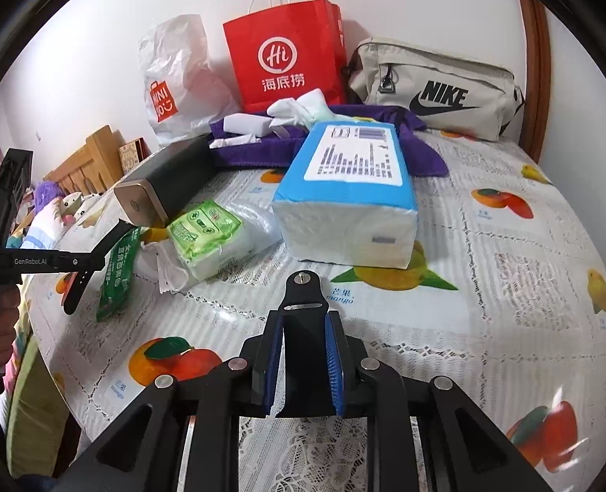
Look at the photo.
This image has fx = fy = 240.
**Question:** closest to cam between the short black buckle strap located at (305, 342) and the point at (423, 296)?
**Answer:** short black buckle strap located at (305, 342)

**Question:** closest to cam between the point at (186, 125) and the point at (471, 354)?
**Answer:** point at (471, 354)

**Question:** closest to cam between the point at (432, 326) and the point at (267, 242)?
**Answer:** point at (432, 326)

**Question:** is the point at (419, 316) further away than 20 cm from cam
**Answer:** no

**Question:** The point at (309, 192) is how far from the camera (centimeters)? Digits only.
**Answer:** 14.4

